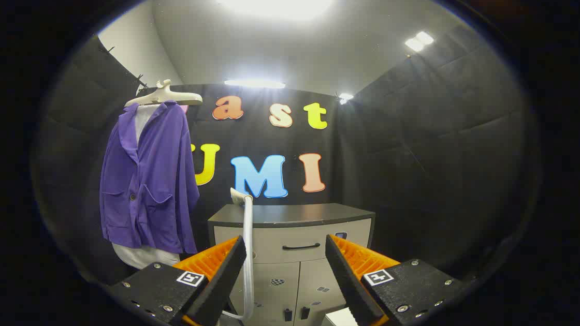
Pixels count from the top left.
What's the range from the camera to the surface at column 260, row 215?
51.3 cm
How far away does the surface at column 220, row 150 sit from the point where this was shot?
99.8 cm
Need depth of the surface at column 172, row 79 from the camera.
195.0 cm
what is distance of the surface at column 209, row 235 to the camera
38.0 cm
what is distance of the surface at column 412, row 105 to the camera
59.7 cm
